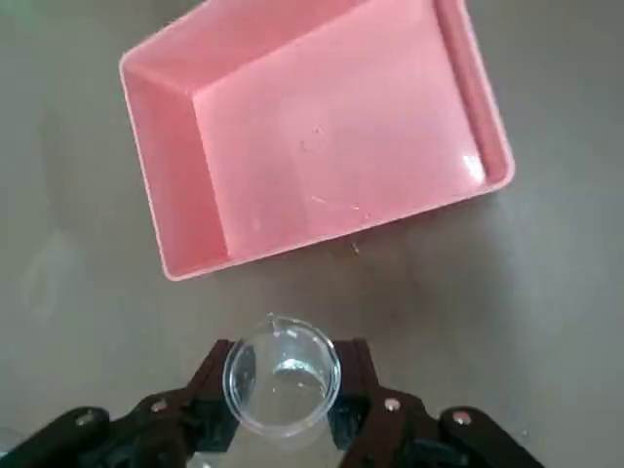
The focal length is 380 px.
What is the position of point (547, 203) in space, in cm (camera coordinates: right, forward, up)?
(20.7, 33.4, 3.1)

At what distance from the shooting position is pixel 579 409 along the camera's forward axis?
0.330 m

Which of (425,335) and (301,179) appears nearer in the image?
(425,335)

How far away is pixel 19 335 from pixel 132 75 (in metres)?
0.513

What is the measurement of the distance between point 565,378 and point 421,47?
1.107 ft

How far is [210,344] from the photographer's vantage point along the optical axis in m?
0.480

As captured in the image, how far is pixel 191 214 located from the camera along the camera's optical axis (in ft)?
1.388

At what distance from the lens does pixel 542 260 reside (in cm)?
33.7

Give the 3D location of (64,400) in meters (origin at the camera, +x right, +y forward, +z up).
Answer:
(-0.397, 0.594, -0.258)

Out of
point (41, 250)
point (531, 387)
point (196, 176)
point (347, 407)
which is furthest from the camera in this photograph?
point (41, 250)

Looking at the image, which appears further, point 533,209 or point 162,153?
point 162,153

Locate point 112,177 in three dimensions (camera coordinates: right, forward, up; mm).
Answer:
(-290, 536, 86)

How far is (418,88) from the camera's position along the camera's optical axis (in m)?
0.372

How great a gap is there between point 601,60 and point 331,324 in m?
0.346

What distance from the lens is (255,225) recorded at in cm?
44.5

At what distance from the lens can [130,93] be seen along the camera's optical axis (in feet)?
1.267

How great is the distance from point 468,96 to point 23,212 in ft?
2.244

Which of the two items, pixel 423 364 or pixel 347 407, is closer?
pixel 347 407

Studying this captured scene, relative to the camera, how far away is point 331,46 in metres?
0.403

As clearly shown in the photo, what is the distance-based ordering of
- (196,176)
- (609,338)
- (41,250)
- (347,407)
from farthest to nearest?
1. (41,250)
2. (196,176)
3. (609,338)
4. (347,407)

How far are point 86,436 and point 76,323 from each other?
1.929 ft

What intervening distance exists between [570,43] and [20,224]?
78.2 centimetres

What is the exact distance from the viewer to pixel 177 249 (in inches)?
15.40
